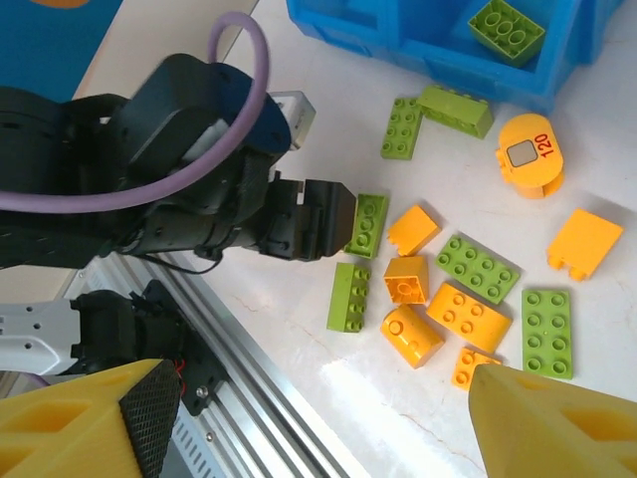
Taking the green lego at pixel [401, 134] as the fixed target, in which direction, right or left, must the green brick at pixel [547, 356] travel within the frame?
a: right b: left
b
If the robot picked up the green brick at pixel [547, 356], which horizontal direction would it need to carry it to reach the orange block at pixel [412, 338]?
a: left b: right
a
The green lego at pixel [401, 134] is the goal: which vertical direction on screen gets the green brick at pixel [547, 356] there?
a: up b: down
a
